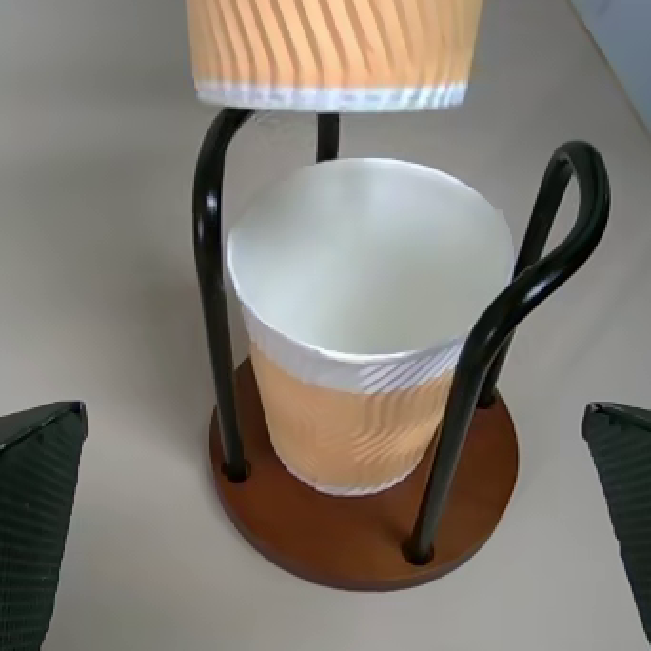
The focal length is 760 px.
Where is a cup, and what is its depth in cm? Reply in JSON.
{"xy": [366, 265], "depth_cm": 18.7}
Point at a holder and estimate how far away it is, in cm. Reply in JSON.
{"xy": [404, 535], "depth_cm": 23.9}
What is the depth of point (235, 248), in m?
0.190
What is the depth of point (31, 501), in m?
0.084
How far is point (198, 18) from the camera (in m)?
0.142
